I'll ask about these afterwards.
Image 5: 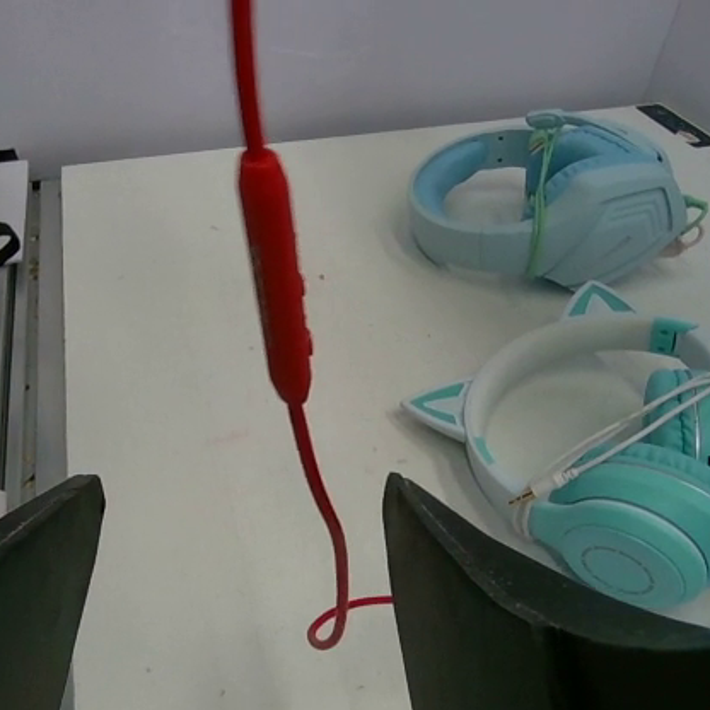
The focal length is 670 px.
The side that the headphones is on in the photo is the right.
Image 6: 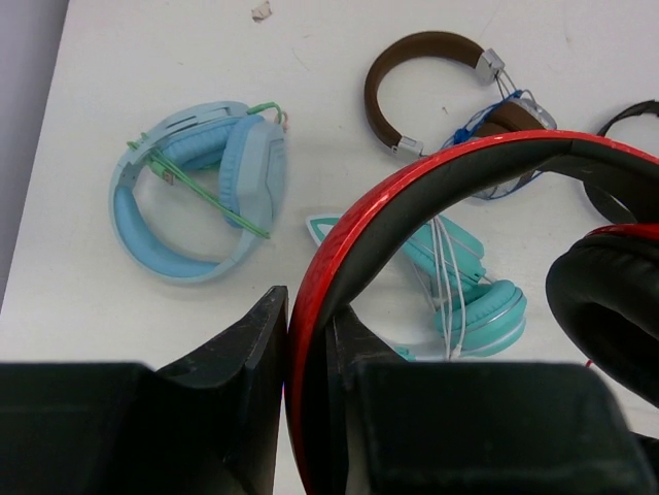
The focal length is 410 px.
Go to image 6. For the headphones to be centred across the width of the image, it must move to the right.
